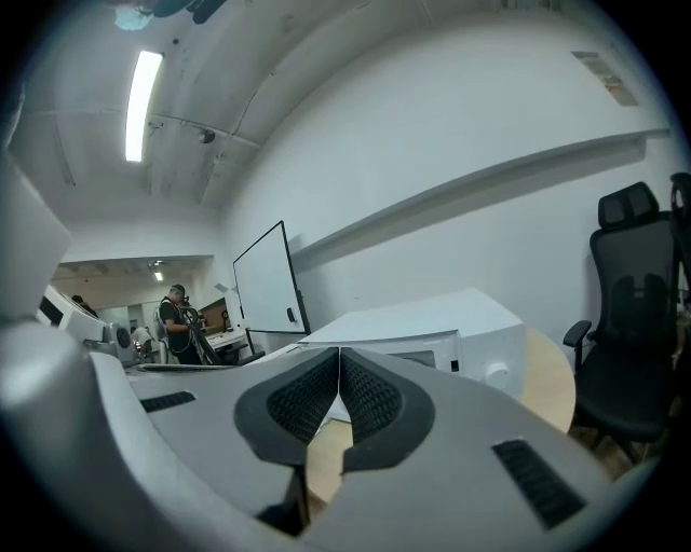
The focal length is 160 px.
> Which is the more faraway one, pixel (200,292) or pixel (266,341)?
pixel (200,292)
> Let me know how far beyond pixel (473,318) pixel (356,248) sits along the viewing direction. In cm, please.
approx. 96.2cm
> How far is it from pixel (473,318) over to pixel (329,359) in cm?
approx. 25.4cm
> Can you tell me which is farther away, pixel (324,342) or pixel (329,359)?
pixel (324,342)
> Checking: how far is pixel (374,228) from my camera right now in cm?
approx. 109.1cm
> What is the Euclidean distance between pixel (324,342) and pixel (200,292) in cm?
approx. 415.8cm
